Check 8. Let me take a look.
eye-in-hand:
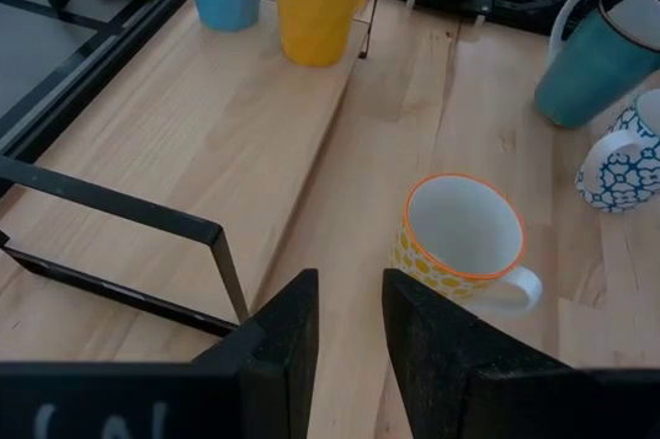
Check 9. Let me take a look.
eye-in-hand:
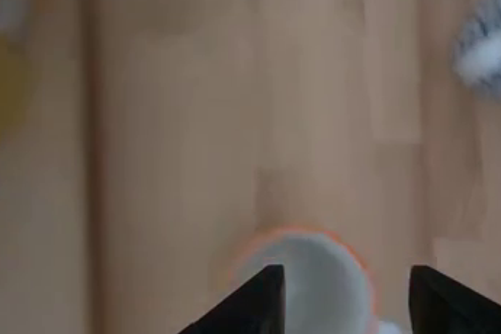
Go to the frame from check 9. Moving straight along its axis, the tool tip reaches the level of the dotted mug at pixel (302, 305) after 16 centimetres.
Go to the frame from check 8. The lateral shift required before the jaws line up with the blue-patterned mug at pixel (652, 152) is 28 centimetres right.
